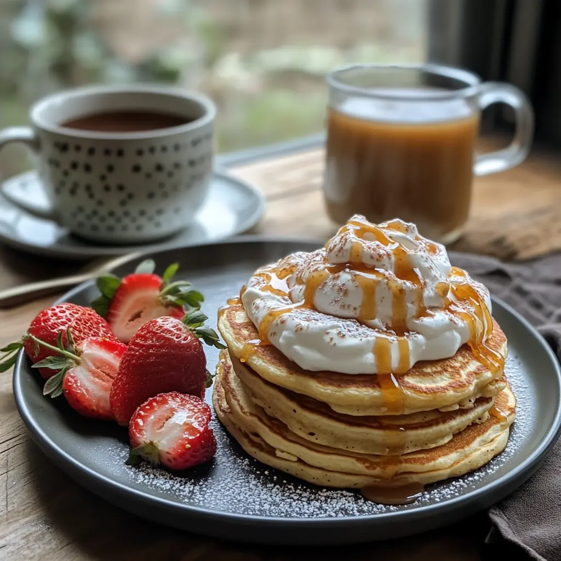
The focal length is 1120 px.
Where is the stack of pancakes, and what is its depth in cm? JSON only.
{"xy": [361, 413], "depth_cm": 40.7}
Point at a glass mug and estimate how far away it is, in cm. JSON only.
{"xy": [413, 143], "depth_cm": 59.2}
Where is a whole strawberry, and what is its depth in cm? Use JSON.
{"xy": [162, 361], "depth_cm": 43.3}
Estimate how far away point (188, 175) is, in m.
0.596
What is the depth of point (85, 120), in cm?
62.3
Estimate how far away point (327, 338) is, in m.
0.411
